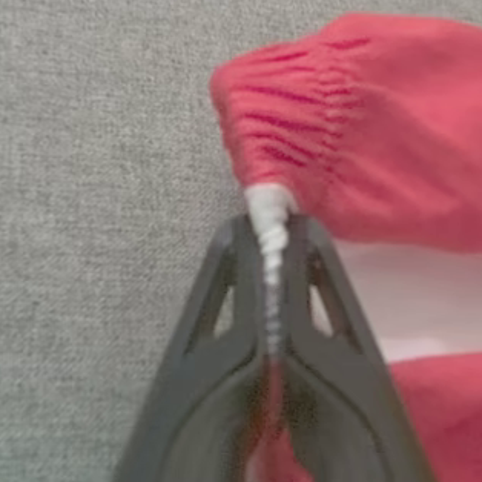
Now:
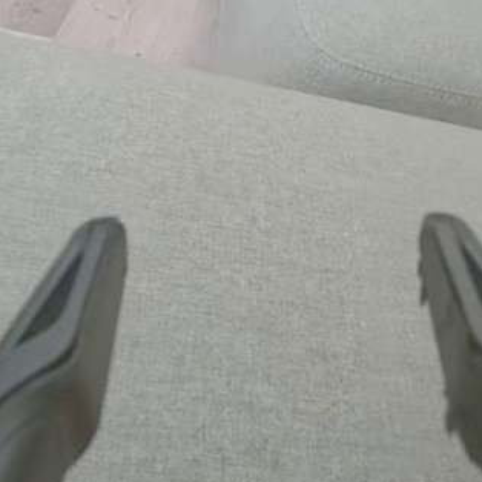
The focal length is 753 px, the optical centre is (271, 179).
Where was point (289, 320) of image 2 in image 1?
[89, 100]
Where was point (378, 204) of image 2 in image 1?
out of view
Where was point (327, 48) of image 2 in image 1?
out of view
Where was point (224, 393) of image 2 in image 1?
out of view
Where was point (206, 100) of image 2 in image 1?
out of view
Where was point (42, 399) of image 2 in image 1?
on the gripper
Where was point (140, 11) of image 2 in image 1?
out of view
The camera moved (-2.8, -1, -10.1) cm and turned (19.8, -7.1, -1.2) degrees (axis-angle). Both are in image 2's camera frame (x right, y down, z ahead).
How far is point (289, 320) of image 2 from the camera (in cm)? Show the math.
In image 1: (89, 100)
Lens distortion: small
Corrected for the turn = (89, 100) rotated by (-19.8, 7.1, 1.2) degrees = (182, 360)
Disparity in x = 182 − 289 = -107 px
Pixels from centre = 182 − 271 = -89 px
Depth = (focal length × move right − pixels from centre × move ahead) ÷ disparity = (753 × (-2.8) − (-89) × (-10.1)) ÷ (-107) = (-2108.4 − 898.9) ÷ (-107) = -3007.3 ÷ (-107) = 28.1 cm
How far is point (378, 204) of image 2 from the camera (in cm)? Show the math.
In image 1: out of view, so can't triangulate
Depth by eye ≈ 35.6 cm
